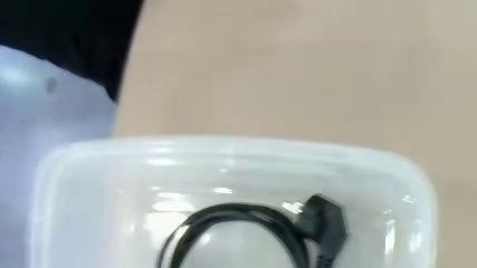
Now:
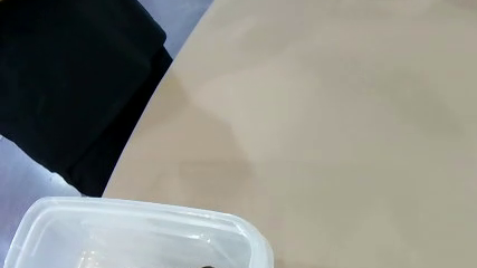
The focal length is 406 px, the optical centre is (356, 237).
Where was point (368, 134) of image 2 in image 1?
[462, 18]
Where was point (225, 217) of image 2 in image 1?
[374, 154]
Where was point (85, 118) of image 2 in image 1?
[67, 19]
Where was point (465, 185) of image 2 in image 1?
out of view
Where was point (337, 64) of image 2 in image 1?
out of view
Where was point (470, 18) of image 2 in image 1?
out of view
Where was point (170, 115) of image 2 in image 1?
out of view
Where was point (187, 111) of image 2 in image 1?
out of view
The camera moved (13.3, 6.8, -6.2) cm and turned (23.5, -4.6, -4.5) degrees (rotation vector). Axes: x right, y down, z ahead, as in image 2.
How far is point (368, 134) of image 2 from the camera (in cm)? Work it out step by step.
In image 1: (462, 18)
Lens distortion: too large to triangulate
Estimated depth: about 46.1 cm
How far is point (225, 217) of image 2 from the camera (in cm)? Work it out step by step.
In image 1: (374, 154)
Lens distortion: too large to triangulate
Estimated depth: about 30.5 cm
